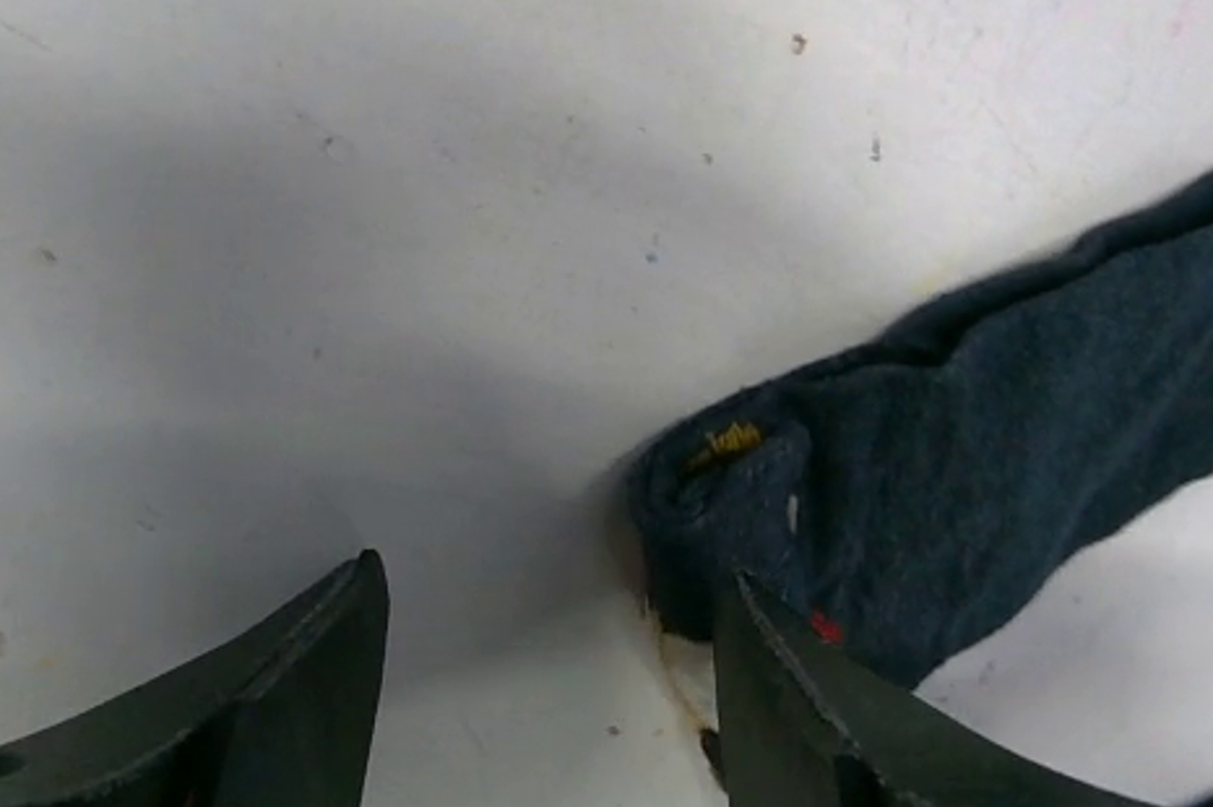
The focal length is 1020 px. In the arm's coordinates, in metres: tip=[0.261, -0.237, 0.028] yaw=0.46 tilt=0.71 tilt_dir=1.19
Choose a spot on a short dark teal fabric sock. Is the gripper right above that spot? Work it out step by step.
Short dark teal fabric sock: pixel (909, 482)
Where the gripper would land: (488, 532)
Offset right in the picture ≈ 0.080 m
Offset up in the picture ≈ -0.004 m
Picture right, in the arm's axes = (cos(yaw), sin(yaw)) = (cos(0.46), sin(0.46)) = (0.896, 0.444)
Picture up, in the arm's axes = (-sin(yaw), cos(yaw)) = (-0.444, 0.896)
Move = offset right × picture right + offset up × picture up = 0.080 × (0.896, 0.444) + (-0.004) × (-0.444, 0.896) = (0.073, 0.032) m
Goal = tip + move = (0.261, -0.237) + (0.073, 0.032) = (0.334, -0.205) m
Distance to move = √(0.073² + 0.032²) = 0.080 m
Lined up (within 0.02 m)? 0.080 ≥ 0.02, so no
